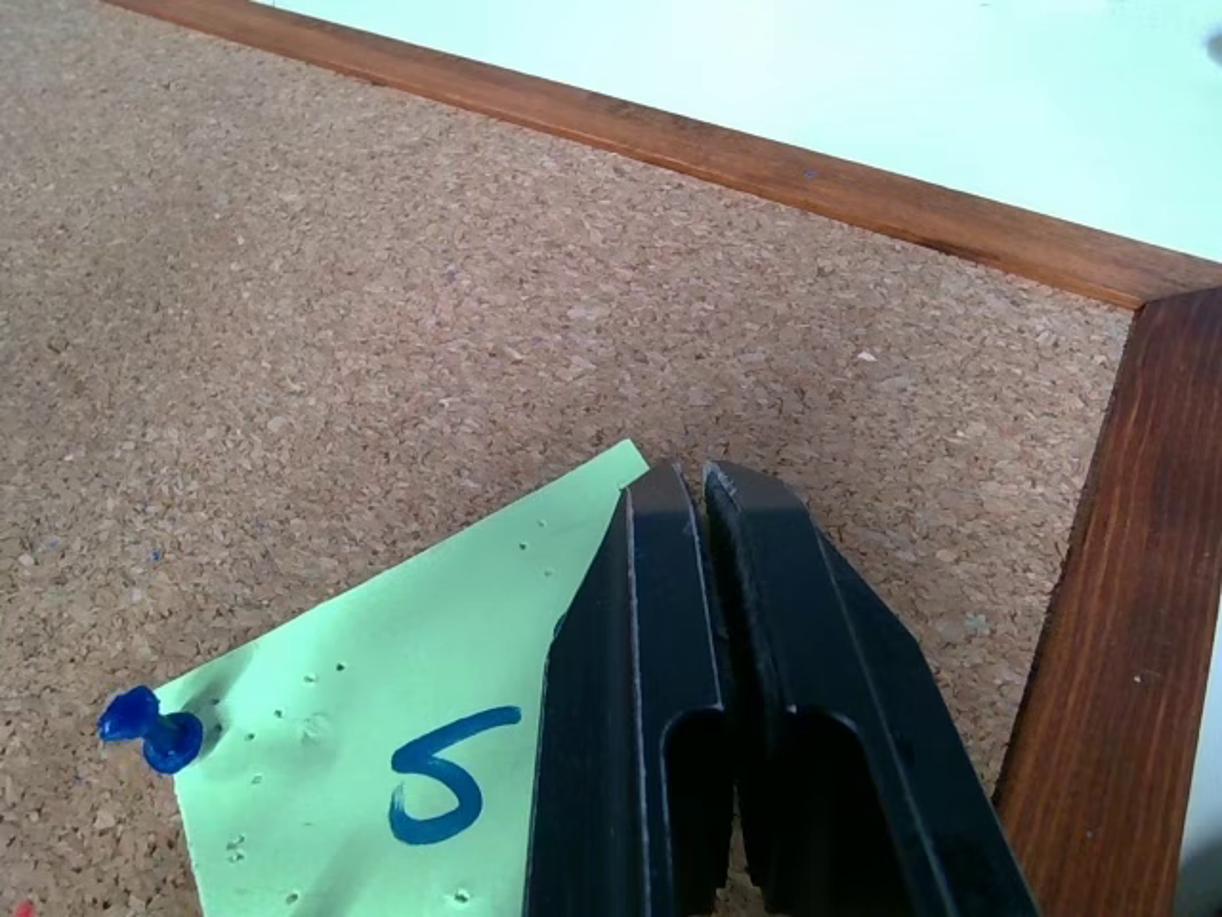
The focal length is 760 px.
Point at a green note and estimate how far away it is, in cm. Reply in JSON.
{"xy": [434, 644], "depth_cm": 10.6}
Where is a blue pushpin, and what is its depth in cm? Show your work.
Position in the image: (172, 736)
Edge pixels: (110, 704), (197, 755)
Size in the image = √((197 - 110)² + (755 - 704)²) = 101 px
Real size ≈ 1.3 cm
Distance from the camera = focal length · real size / size in the image = 760 · 1.3 / 101 = 9.8 cm
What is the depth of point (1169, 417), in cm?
12.3
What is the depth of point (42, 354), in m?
0.146
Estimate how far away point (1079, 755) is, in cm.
9.3
